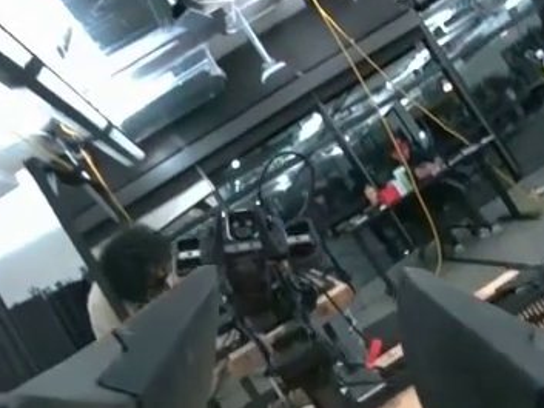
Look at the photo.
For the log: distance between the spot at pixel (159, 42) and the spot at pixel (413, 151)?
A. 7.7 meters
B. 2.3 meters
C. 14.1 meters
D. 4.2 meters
B
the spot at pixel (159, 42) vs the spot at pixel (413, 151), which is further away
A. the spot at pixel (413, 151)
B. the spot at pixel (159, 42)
A
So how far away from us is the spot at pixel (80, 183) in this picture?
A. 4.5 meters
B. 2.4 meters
B
